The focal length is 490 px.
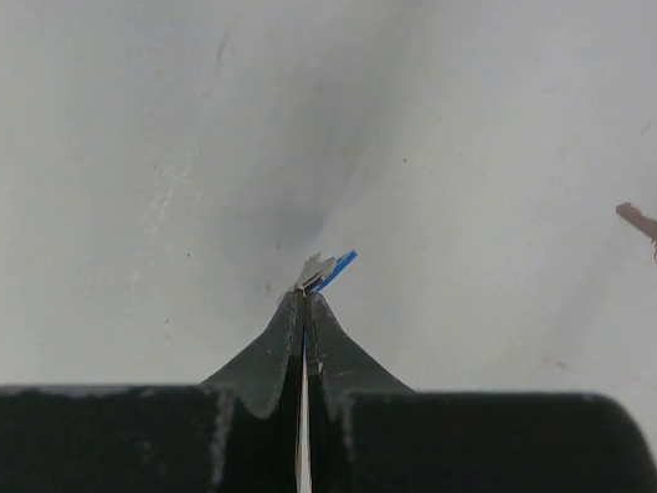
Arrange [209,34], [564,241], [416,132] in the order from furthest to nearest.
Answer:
1. [564,241]
2. [416,132]
3. [209,34]

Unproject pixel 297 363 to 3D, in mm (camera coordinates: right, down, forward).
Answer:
(-6, 22, 93)

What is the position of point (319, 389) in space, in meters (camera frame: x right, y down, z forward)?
(-0.001, 0.023, 0.078)

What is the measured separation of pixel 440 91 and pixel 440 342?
12.2 centimetres

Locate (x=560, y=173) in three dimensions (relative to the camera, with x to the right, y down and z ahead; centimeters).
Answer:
(11.3, -3.6, 24.1)

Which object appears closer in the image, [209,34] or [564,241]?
[209,34]

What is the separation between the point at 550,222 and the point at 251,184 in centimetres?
14.8

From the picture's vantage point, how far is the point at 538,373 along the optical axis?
259 millimetres

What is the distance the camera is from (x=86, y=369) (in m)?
0.223

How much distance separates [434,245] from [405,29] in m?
0.100

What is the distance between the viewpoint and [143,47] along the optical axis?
0.662 feet

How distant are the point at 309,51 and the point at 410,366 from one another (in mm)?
158

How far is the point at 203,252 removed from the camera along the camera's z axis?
0.726 ft

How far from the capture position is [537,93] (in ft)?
0.762

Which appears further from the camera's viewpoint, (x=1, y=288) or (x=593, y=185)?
(x=593, y=185)

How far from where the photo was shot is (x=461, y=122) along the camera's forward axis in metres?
0.229

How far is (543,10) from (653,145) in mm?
88

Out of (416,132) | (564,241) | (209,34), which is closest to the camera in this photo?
(209,34)

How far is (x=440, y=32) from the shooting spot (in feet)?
0.723

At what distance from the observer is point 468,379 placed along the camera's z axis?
0.254 meters

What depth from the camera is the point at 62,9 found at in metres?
0.195

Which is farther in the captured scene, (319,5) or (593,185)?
(593,185)

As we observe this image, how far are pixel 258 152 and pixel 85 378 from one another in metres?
0.134
